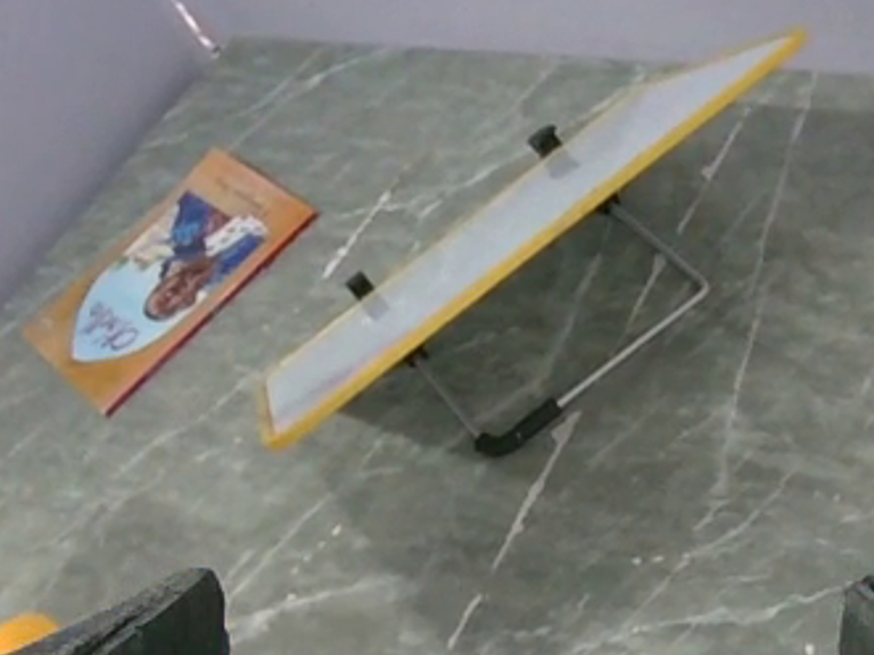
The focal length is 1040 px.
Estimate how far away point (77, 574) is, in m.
0.608
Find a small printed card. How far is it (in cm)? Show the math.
Location: (201, 244)
Edge pixels: (64, 373), (266, 180)
Size in pixels = sqrt((266 - 64)**2 + (373 - 180)**2) = 279 px
Real size ~ 19.5 cm
Depth = focal length * real size / size in pixels = 1040 * 19.5 / 279 = 72.7 cm
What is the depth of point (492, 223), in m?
0.544
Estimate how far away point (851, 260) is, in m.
0.552
